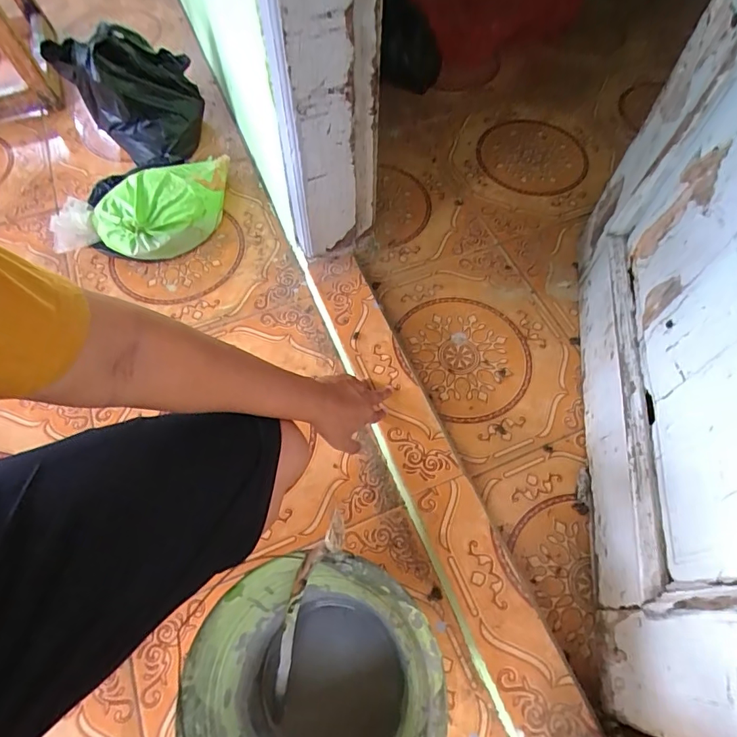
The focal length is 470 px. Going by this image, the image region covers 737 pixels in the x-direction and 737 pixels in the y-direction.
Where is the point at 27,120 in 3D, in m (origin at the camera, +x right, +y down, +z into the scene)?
(-0.782, -0.570, 1.074)

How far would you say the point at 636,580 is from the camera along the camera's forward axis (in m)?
0.54

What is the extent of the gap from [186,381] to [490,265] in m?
0.68

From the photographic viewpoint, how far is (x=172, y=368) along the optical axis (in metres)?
0.40

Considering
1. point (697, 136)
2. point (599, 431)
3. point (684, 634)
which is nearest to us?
point (684, 634)

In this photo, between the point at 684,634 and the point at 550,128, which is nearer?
the point at 684,634

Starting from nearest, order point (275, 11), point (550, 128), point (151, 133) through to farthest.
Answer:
point (275, 11), point (151, 133), point (550, 128)

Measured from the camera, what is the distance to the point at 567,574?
0.66 meters

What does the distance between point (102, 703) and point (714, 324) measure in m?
0.82

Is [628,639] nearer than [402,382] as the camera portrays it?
Yes

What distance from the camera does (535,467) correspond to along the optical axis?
2.402ft

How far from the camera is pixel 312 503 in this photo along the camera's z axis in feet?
2.20

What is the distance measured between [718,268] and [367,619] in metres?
0.57

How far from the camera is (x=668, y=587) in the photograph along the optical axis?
502mm

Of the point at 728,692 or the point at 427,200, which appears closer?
the point at 728,692

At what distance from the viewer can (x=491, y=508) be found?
2.331ft

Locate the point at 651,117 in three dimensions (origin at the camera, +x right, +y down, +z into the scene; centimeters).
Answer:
(42.4, -37.5, 69.9)

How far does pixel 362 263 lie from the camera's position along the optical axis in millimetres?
913

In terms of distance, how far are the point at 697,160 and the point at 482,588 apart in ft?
1.94

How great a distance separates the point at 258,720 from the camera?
521 millimetres

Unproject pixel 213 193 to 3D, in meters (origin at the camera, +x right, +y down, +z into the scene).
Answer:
(-0.304, -0.342, 0.915)

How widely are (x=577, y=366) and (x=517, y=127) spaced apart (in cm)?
65.5

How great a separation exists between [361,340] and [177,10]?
118.7 centimetres
